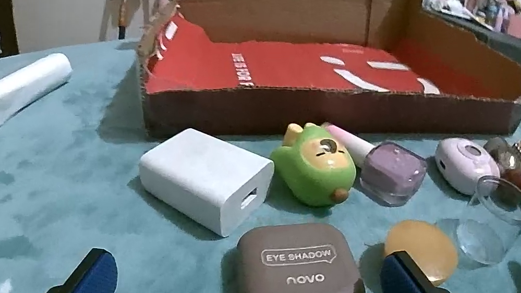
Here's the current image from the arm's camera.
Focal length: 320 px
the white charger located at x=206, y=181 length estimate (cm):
6.3
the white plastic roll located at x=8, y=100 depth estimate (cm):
23.9
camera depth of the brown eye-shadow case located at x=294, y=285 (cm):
11.0
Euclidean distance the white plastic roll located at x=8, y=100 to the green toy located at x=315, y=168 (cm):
27.8
